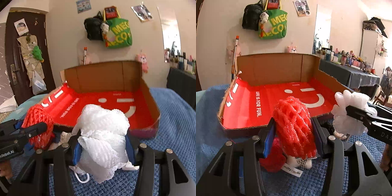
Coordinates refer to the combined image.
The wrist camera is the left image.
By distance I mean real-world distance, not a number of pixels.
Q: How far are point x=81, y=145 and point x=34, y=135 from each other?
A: approximately 8.8cm
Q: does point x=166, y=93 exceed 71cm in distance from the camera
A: no
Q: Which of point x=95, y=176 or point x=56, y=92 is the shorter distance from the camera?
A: point x=95, y=176
